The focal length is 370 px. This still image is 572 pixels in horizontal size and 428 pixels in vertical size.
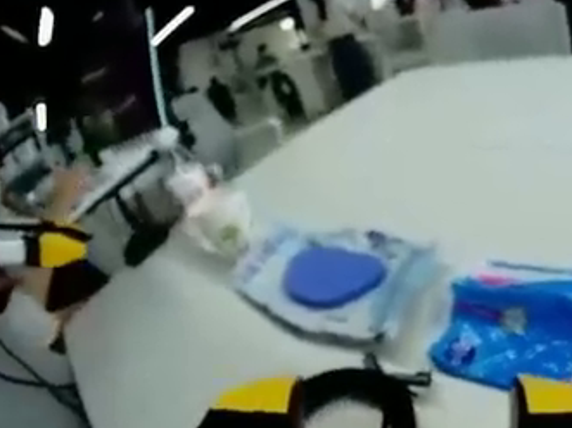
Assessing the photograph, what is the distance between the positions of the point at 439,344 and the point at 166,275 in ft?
1.36

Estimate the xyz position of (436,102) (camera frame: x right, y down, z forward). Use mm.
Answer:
(302, -236, 692)

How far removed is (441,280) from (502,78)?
2.132 feet

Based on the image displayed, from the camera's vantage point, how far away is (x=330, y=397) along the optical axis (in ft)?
0.76

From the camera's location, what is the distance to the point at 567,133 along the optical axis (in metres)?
0.38

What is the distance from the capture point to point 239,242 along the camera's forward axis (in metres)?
0.44

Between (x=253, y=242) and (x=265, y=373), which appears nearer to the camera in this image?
(x=265, y=373)

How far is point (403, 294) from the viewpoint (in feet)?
0.82

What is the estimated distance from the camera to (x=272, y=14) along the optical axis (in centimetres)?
428.2

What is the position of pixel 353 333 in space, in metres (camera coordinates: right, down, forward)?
(0.047, 0.089, 0.259)

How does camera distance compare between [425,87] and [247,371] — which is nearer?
[247,371]

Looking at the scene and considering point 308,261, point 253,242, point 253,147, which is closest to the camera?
point 308,261

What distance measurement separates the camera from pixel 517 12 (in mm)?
811

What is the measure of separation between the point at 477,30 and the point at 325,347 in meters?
1.08

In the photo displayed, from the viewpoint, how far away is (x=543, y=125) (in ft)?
1.41

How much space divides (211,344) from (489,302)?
0.847ft

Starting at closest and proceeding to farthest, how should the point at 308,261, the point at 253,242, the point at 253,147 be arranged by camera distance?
the point at 308,261 → the point at 253,242 → the point at 253,147

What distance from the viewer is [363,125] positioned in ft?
2.41

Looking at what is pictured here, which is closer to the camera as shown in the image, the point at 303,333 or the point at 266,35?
the point at 303,333

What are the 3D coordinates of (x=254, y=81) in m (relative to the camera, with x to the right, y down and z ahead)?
(-0.477, -1.697, 4.597)

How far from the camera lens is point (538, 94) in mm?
532

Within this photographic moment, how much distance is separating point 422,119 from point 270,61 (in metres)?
4.17

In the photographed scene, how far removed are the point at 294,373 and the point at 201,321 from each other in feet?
0.50
